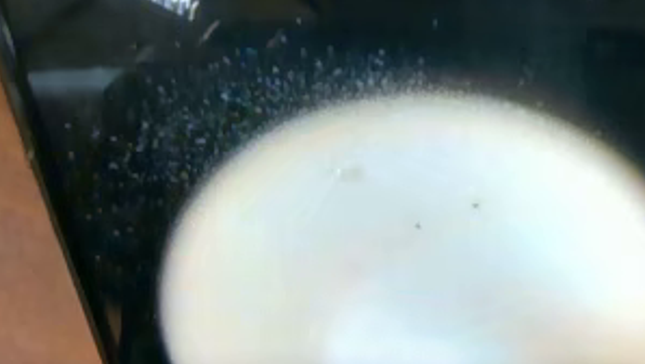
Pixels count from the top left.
(1) Let me know the depth of point (133,315). [centimetres] Just the number.
Solution: 8.2
(2) need distance point (334,358) to point (310,347)
[centimetres] Just the number.
Solution: 0.3
(3) At what distance from the camera does point (267,152) appear? [centimetres] Just the number.
Solution: 7.2
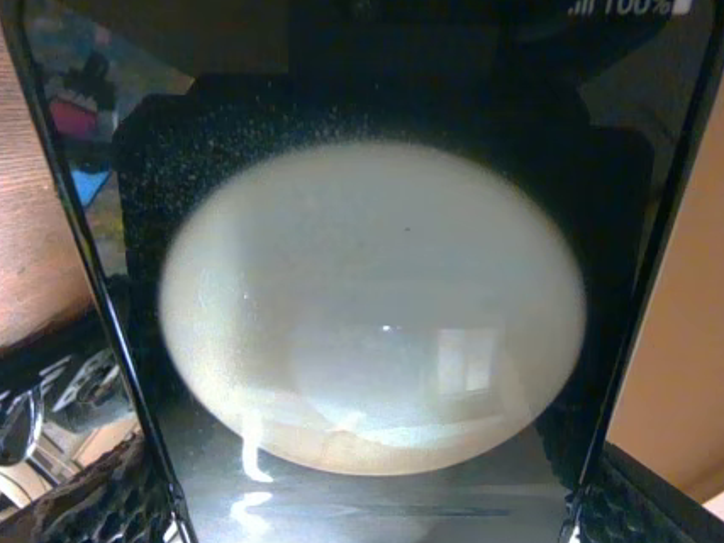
(4) Let me know the depth of point (433,168). [centimetres] Just the number.
Solution: 6.3
(5) need distance point (470,224) to point (328,433)
[centimetres] Just the number.
Solution: 4.1
(6) At what distance from the camera does point (436,313) appear? [centimetres] Just the number.
Solution: 7.3
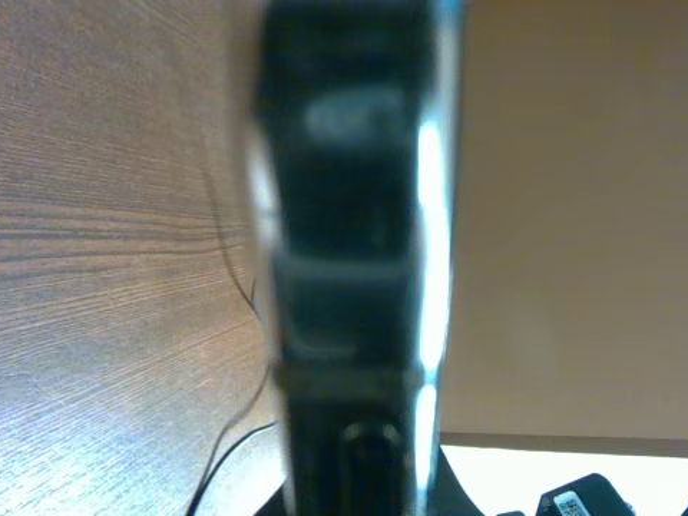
(7) Let me know the depth of point (608,287). [centimetres] Just the number.
Solution: 79.6
(8) need distance point (221,366) to point (254,404)
[centimetres] Just the number.
Solution: 7.2
(9) At what distance from the camera does point (221,366) appear? [centimetres] Just the number.
Solution: 40.1
